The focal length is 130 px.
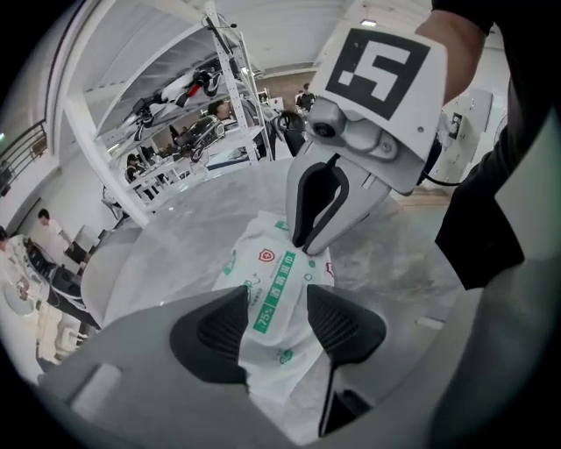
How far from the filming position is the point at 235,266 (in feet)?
0.484

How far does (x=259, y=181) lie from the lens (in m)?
0.346

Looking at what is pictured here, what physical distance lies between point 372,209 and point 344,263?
89 millimetres

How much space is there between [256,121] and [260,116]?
0.437ft

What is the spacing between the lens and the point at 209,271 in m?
0.190

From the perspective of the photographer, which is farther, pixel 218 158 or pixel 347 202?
pixel 218 158

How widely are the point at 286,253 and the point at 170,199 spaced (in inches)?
19.85

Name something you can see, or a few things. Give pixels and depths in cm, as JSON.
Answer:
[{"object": "wet wipes pack", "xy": [262, 262], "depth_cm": 14.1}]

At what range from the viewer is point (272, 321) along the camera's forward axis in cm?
9.9

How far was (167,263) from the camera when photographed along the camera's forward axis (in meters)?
0.214

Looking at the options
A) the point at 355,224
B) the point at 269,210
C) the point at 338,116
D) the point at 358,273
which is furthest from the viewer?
the point at 269,210

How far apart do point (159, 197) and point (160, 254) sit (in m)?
2.161

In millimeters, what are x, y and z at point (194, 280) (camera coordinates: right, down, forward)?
(-140, 96, 183)

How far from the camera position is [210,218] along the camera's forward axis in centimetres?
27.6

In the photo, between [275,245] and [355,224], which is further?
[275,245]

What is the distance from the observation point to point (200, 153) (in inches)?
34.11

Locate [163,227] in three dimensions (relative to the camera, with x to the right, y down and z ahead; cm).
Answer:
(-32.3, 1.7, 29.8)

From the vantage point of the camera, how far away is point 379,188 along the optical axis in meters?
0.100
